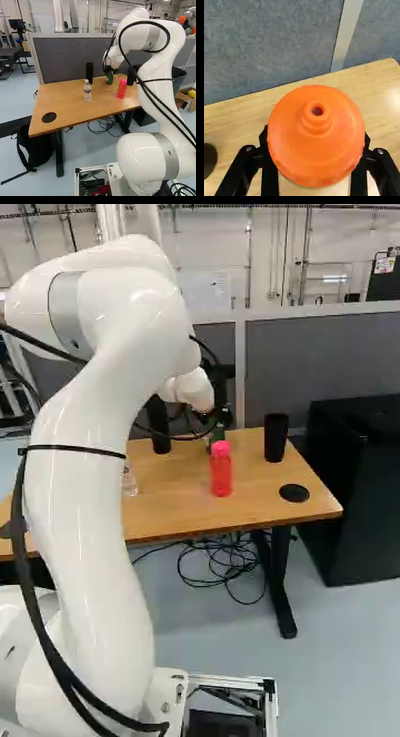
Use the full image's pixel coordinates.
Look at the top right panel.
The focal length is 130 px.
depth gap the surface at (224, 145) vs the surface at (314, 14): 0.06 m
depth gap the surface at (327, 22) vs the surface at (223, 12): 0.05 m
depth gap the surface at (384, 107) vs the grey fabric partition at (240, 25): 0.08 m
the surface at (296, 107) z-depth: 0.09 m
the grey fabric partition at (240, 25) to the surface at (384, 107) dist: 0.35 m
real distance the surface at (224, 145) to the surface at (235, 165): 0.21 m
